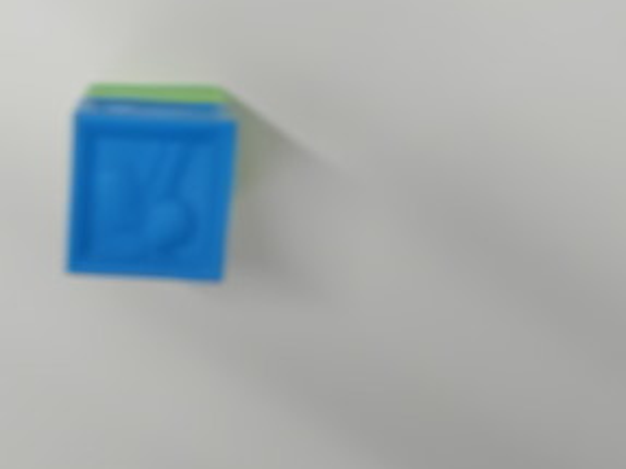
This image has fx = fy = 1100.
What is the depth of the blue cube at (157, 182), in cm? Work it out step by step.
Actual size ≈ 5.1 cm
Edge pixels: (74, 178), (231, 186)
Apparent size = √((231 − 74)² + (186 − 178)²) = 157 px
Depth = focal length × actual size / apparent size = 1100 × 5.1 / 157 = 35.7 cm
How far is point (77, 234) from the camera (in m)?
0.362
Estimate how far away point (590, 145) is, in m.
0.459
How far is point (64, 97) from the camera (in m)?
0.454
